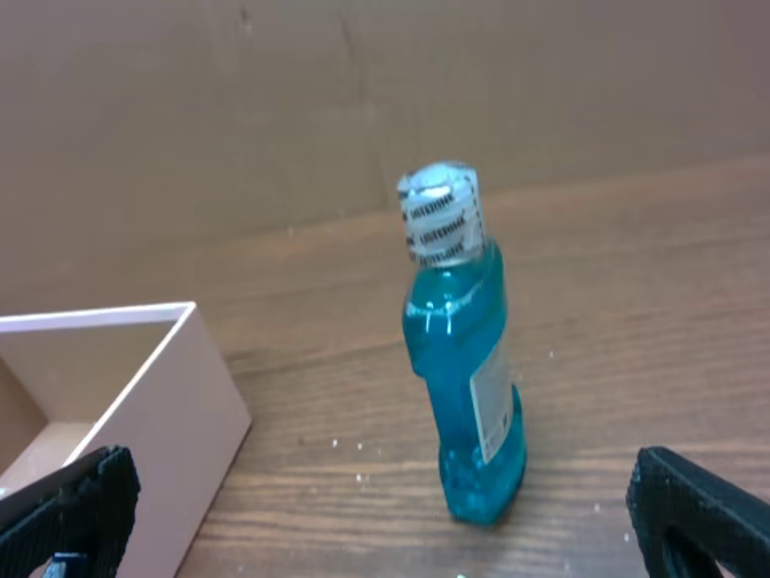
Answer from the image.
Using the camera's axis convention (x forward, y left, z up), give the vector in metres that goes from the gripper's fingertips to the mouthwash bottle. (0.102, -0.029, 0.023)
